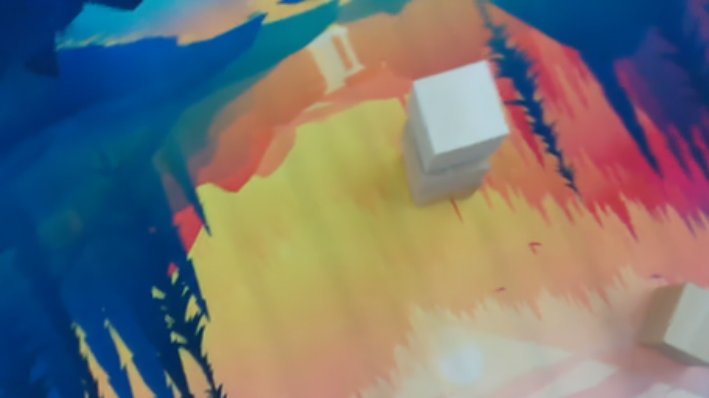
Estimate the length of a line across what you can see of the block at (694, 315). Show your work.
Real size ≈ 3.4 cm
Endpoints: (678, 359), (705, 290)
Size in pixels = sqrt((705 - 678)^2 + (359 - 290)^2) = 74 px
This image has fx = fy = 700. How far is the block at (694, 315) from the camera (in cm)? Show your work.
Depth = focal length * real size / size in pixels = 700 * 3.4 / 74 = 32.2 cm
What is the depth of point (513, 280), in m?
0.355
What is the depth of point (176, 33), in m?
0.368
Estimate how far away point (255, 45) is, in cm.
36.7
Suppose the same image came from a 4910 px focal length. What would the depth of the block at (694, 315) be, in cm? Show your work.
Depth = focal length * real size / size in pixels = 4910 * 3.4 / 74 = 225.6 cm
